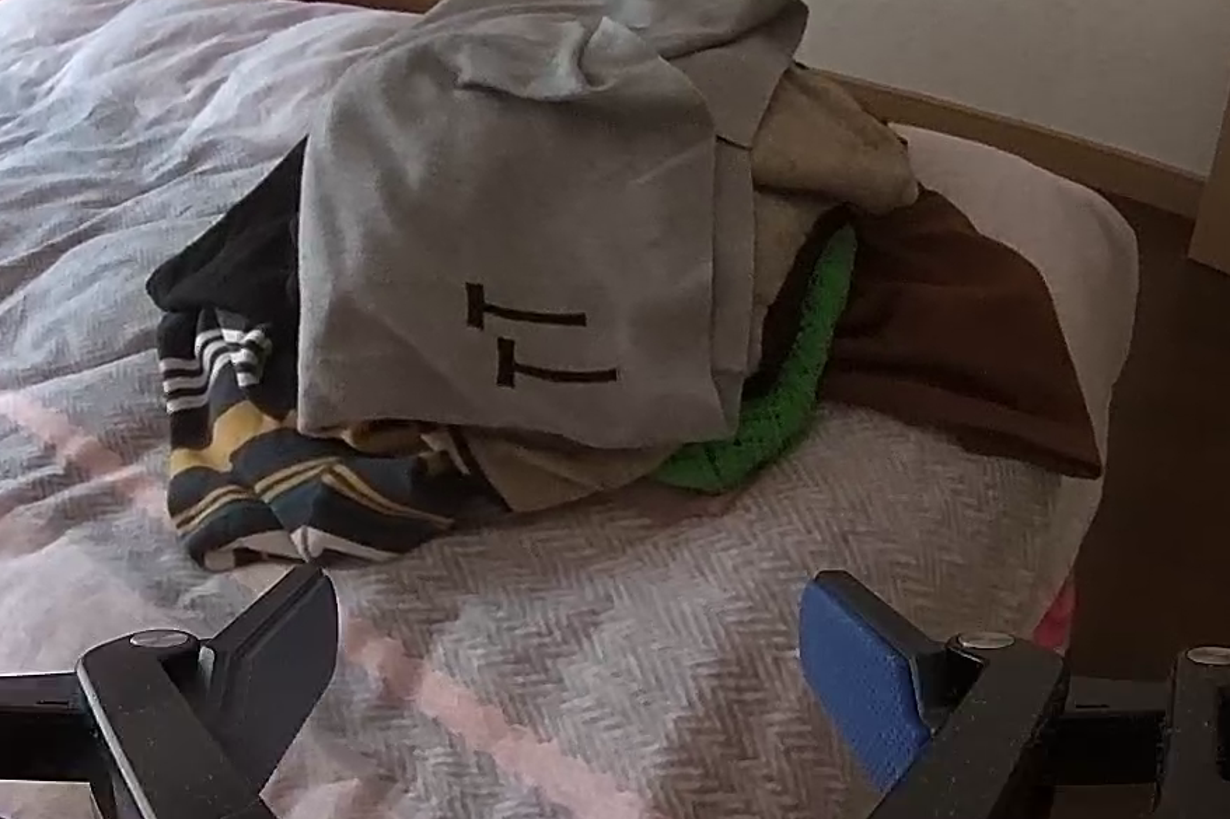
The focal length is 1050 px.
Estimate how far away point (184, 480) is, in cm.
57.9
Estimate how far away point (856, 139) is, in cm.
56.2
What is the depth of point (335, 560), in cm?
52.9
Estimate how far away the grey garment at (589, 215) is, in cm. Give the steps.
Real size: about 23.3 cm
Opposite edges: (303, 189), (752, 230)
Apparent size = sqrt((752 - 303)^2 + (230 - 189)^2) = 451 px
Depth = focal length * real size / apparent size = 1050 * 23.3 / 451 = 54.2 cm
